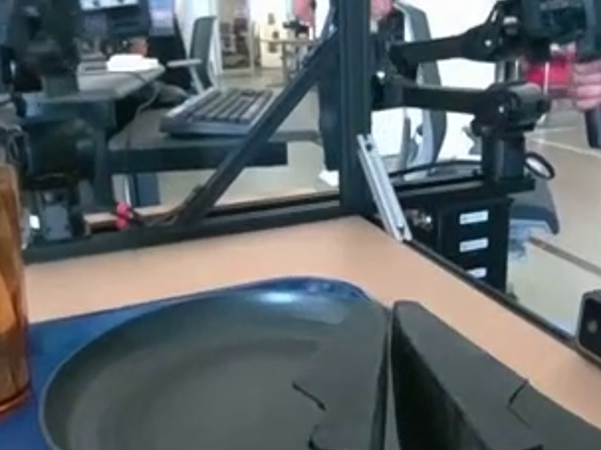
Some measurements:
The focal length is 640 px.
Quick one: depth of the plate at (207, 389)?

Approx. 46.1 cm

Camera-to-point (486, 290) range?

Approx. 64.8 cm

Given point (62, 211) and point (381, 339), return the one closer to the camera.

Point (381, 339)

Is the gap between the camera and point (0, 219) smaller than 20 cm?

No

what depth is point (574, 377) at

Approx. 46.8 cm

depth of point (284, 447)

Approx. 6.0 cm

